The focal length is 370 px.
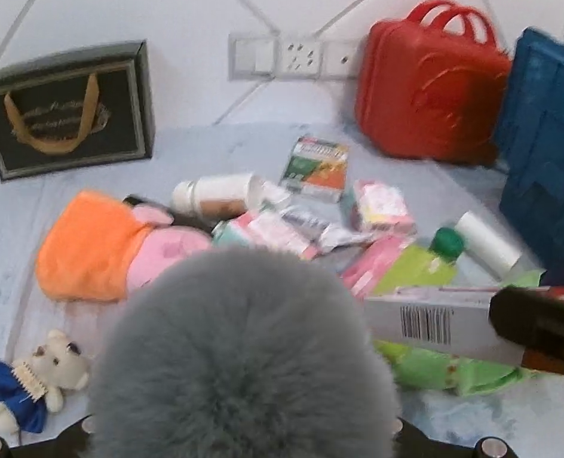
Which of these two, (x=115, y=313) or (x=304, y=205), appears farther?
(x=304, y=205)

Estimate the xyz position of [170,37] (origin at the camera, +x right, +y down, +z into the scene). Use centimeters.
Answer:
(-17.4, -32.3, 53.1)

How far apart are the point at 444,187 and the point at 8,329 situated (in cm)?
64.0

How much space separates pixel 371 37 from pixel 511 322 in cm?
56.8

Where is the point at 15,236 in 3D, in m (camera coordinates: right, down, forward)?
(-0.353, 0.002, 0.397)

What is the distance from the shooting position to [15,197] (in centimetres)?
45.9

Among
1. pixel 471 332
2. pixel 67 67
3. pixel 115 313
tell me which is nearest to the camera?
pixel 471 332

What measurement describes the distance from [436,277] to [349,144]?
346 millimetres

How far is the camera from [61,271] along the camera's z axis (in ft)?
0.963

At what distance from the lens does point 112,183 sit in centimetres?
49.7

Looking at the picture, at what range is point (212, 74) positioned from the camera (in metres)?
0.592

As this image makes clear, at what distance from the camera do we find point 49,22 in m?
0.446

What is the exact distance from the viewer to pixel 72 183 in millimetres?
492

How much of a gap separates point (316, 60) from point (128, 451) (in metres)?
0.661

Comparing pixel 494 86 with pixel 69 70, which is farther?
pixel 494 86

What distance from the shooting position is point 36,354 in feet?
0.761

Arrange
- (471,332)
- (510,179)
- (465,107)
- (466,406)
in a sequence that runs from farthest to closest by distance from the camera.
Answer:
(465,107) > (510,179) > (466,406) > (471,332)

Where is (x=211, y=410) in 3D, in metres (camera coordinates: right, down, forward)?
(-0.012, 0.033, 0.059)

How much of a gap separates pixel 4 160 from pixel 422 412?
2.178ft

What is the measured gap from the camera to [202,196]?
0.413m

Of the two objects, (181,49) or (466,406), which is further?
(181,49)

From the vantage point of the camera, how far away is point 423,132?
22.61 inches

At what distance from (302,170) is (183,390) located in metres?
0.477
